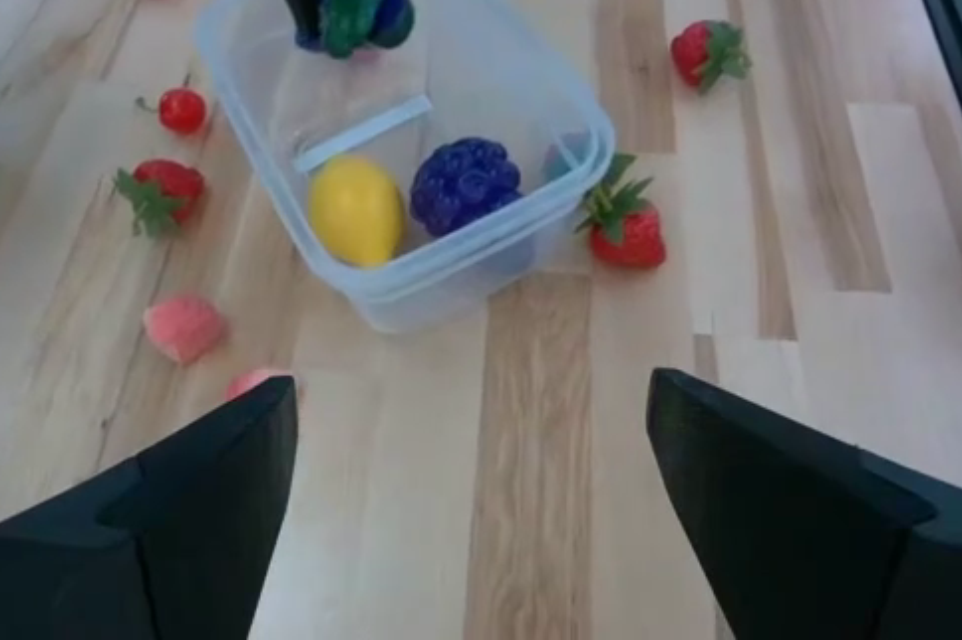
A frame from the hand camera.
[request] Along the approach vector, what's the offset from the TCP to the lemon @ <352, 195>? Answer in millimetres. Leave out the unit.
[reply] 187
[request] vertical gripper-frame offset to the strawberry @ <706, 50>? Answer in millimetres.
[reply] 59 up
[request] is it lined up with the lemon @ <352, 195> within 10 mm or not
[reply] No
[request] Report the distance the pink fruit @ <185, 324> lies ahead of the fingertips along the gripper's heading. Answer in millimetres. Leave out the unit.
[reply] 167
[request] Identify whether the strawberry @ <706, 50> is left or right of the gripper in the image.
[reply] right
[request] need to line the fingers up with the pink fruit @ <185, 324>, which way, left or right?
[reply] left
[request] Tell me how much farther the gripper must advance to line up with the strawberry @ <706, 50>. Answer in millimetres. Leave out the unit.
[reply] 254
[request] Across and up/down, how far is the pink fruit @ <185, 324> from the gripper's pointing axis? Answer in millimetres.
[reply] 110 left / 57 down
